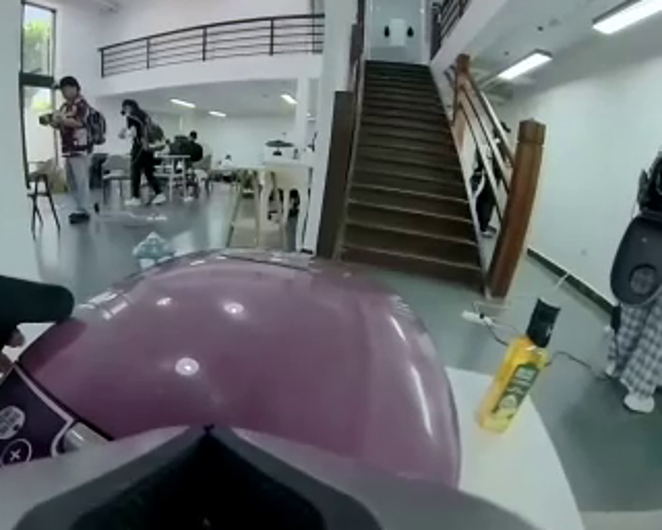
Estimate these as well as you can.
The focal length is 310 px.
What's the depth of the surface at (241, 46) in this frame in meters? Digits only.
5.64
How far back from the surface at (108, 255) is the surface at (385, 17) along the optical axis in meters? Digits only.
4.40
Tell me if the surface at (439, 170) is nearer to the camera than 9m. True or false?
True
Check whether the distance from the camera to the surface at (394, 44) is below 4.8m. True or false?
False
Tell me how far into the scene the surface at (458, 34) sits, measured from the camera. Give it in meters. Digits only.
3.69
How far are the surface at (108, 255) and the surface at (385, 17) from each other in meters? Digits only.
7.96
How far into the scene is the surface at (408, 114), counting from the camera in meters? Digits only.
4.28
